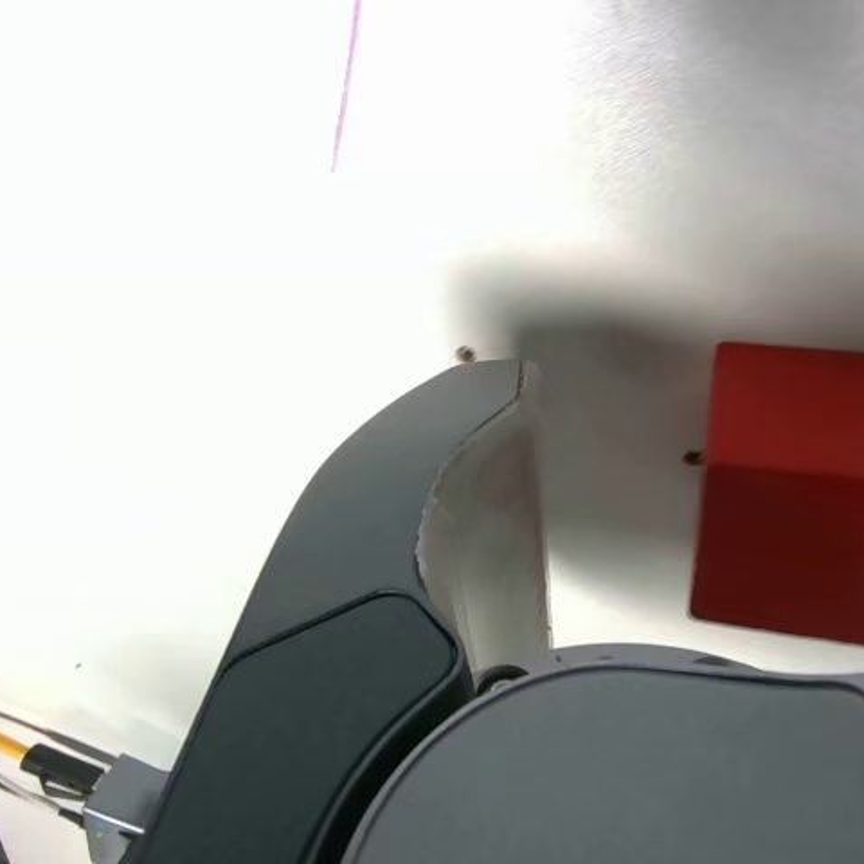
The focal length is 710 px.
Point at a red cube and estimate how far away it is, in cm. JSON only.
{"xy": [836, 494], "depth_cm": 11.1}
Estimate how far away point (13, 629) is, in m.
0.309
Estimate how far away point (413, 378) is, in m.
0.170
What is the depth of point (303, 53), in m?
0.129
